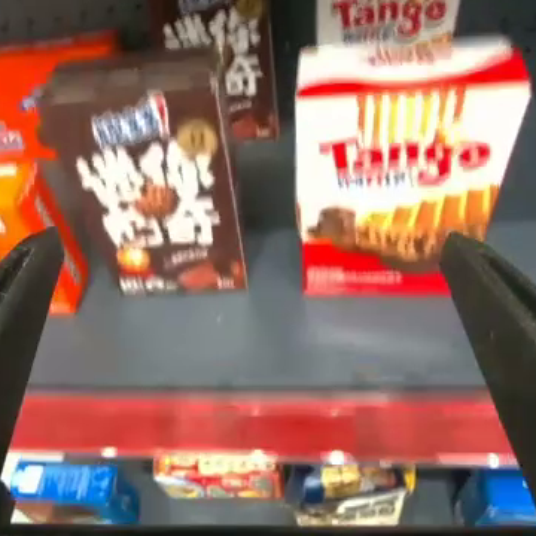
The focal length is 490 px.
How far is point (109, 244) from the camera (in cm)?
29.3
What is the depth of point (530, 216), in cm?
31.8
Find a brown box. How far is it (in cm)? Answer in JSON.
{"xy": [131, 106], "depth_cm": 23.5}
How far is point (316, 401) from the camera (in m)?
0.259
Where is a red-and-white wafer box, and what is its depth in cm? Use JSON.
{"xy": [410, 112], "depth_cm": 21.3}
